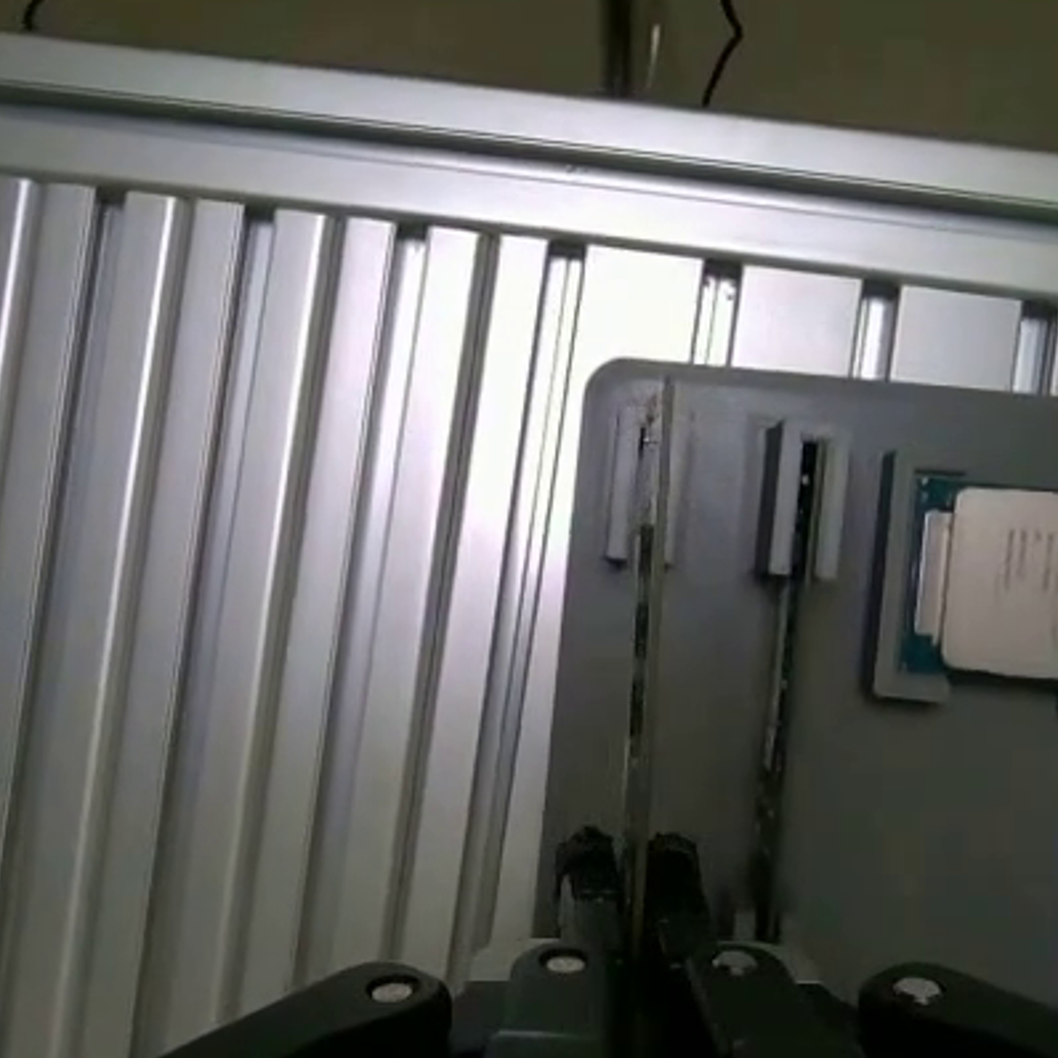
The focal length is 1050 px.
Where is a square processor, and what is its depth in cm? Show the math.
Pixel: (1030, 575)
Endpoints: (1016, 679), (1035, 489)
Size in the image = √((1035 − 1016)² + (679 − 489)²) = 191 px
Physical size ≈ 4.4 cm
Distance from the camera = focal length × physical size / size in the image = 1050 × 4.4 / 191 = 24.2 cm
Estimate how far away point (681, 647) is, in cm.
25.6
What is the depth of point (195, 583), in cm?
27.0
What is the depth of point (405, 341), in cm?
27.0
